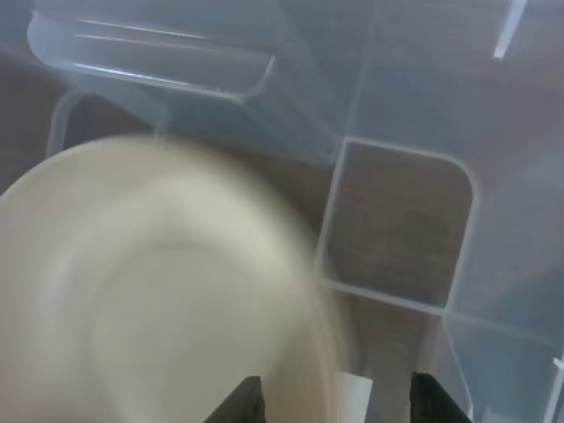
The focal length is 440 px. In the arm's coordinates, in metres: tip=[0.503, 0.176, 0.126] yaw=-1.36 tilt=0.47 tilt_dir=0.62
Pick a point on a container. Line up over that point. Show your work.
Container: pixel (459, 125)
Spot straight below the gripper: (377, 309)
Error right in the image ≈ 0.039 m
Error up in the image ≈ 0.092 m
Image right, in the arm's axes = (cos(yaw), sin(yaw)) = (cos(-1.36), sin(-1.36)) = (0.209, -0.978)
Image up, in the arm's axes = (-sin(yaw), cos(yaw)) = (0.978, 0.209)
Move = error right · image right + error up · image up = 0.039 · (0.209, -0.978) + 0.092 · (0.978, 0.209) = (0.098, -0.019) m
New position = tip + move = (0.503, 0.176) + (0.098, -0.019) = (0.601, 0.157) m
Distance to move = √(0.098² + (-0.019)²) = 0.100 m
Lined up already (within 0.02 m)? 0.100 ≥ 0.02, so no
